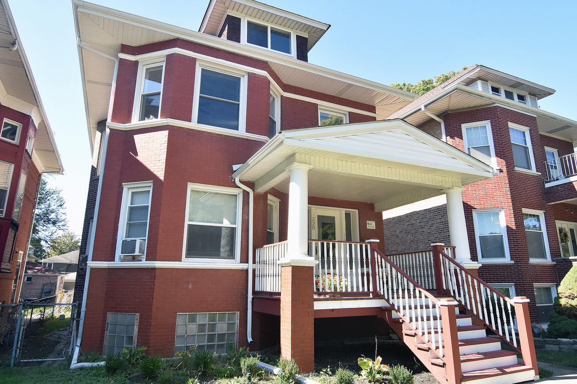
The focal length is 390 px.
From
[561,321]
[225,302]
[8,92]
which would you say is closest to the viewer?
[225,302]

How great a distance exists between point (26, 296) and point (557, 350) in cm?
3088

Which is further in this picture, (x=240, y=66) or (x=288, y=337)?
(x=240, y=66)

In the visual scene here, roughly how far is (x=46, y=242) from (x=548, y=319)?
47119mm

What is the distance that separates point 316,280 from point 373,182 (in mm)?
2901

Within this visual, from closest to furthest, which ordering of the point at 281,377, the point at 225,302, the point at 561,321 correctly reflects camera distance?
the point at 281,377 → the point at 225,302 → the point at 561,321

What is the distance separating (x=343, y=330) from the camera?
33.7 ft

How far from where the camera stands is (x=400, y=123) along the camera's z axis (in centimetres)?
818

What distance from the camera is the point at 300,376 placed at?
613 centimetres

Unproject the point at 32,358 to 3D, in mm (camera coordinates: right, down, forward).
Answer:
(-5530, 3593, 8388)

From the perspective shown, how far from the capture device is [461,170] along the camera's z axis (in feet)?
28.2

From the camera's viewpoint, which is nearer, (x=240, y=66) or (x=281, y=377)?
(x=281, y=377)

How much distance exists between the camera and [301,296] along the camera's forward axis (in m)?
6.64

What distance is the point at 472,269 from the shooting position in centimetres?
856

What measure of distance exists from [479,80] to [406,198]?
7.43 metres

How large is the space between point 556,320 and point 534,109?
813 cm

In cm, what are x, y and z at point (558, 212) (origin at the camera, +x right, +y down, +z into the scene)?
(1010, 75, 1453)

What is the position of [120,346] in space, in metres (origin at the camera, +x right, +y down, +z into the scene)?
(-3.34, 3.07, 7.71)

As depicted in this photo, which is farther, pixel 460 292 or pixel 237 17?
pixel 237 17

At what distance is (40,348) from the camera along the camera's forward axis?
9.59 meters

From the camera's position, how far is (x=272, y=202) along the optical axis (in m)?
10.1

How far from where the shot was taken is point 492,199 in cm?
1314

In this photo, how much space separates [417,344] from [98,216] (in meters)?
6.87
